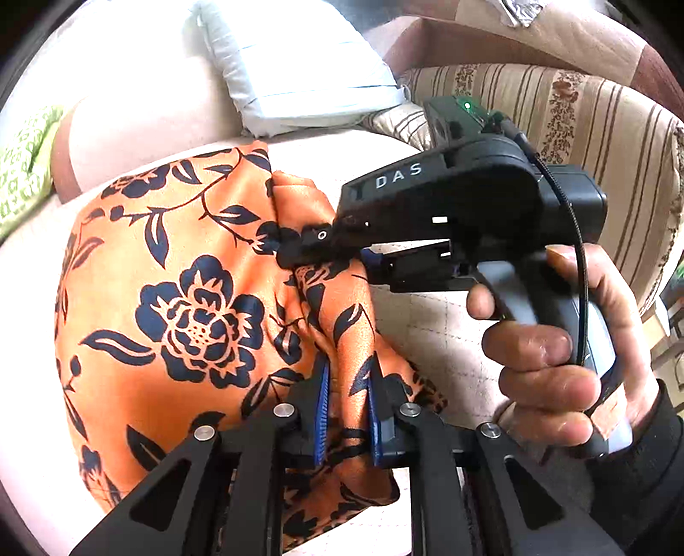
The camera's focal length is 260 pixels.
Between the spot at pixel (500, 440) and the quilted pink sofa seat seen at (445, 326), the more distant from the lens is the quilted pink sofa seat seen at (445, 326).
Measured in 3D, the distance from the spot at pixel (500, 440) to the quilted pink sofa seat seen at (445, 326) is 193 millimeters.
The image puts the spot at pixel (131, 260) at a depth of 108 millimeters.
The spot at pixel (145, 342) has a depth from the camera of 101 millimeters.
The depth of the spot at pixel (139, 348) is 98 millimeters.
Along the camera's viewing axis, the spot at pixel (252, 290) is 144 millimeters out.
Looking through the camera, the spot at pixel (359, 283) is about 135 millimeters away.
